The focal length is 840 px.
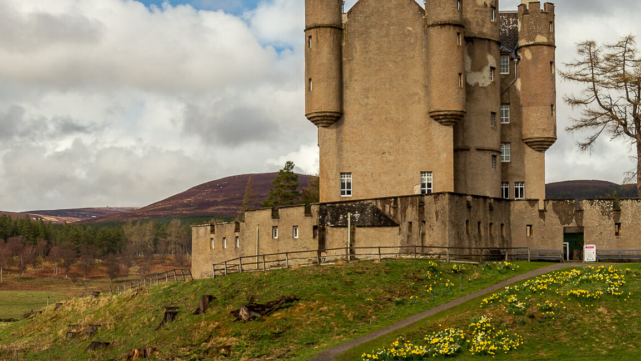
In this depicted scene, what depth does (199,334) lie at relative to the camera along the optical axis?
1737 inches

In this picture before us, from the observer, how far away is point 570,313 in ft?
128

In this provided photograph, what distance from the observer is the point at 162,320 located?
49177 mm

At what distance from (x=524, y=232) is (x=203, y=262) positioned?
25757 millimetres

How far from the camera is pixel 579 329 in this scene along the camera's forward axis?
37.5 metres

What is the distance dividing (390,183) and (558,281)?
22.2 m

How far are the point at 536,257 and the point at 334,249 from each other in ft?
52.8

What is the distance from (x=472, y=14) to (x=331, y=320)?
34.1 meters

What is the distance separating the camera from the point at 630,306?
39609 millimetres

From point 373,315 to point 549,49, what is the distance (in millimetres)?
35832

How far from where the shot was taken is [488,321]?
1511 inches

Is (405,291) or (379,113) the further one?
(379,113)

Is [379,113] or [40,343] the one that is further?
[379,113]

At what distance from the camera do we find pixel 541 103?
69.9 metres

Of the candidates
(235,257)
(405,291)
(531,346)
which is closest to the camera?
(531,346)

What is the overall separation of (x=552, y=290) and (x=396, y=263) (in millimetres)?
11490

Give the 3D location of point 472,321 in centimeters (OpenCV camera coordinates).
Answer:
(684, 635, 3872)

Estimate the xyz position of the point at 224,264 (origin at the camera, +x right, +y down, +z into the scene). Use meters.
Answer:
(-7.52, 6.56, 65.85)

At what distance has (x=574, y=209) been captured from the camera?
212 ft

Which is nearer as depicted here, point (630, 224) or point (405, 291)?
point (405, 291)

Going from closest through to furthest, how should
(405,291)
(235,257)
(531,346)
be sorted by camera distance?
(531,346), (405,291), (235,257)

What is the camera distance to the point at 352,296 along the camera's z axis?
45653 millimetres

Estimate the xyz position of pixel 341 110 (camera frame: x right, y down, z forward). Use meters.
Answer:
(1.57, -5.35, 64.94)
